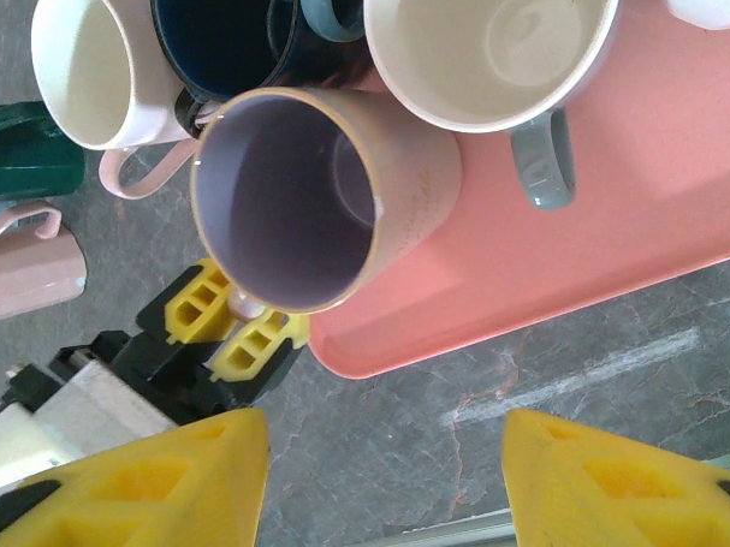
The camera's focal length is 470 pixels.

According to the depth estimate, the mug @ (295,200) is 24.2 cm from the camera.
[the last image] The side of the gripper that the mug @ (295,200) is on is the left.
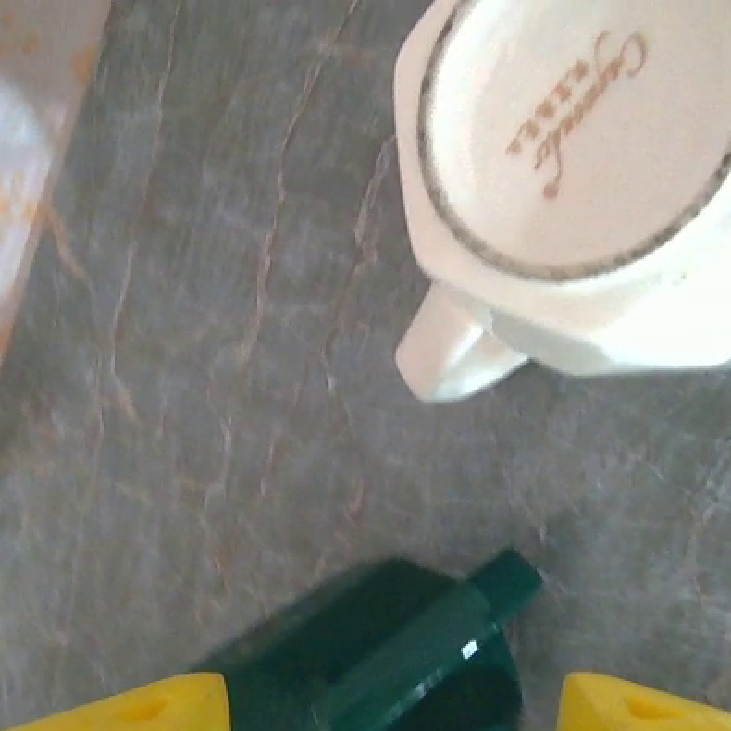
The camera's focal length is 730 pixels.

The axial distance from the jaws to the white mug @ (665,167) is 2.8 cm.
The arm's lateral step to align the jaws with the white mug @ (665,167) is 3.4 cm right.
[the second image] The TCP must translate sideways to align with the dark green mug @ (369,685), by 0.6 cm left.
